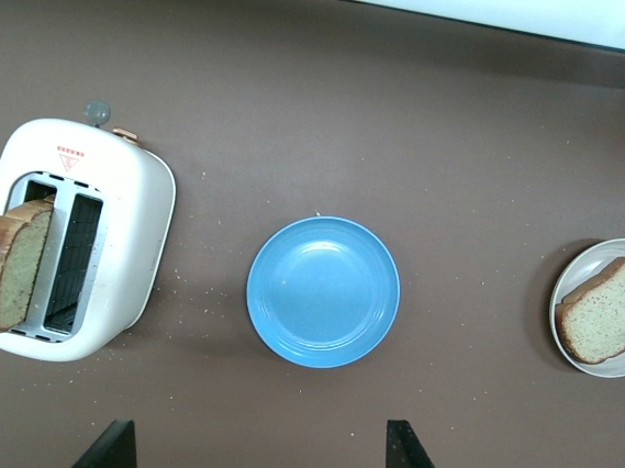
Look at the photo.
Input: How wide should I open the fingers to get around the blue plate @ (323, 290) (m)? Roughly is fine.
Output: 0.20 metres
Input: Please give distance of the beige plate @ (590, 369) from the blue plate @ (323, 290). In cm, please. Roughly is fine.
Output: 40 centimetres
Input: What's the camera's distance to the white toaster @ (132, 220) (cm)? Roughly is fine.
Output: 39 centimetres
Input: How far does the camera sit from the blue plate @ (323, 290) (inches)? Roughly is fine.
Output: 22 inches
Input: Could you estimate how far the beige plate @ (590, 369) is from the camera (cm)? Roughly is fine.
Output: 60 centimetres
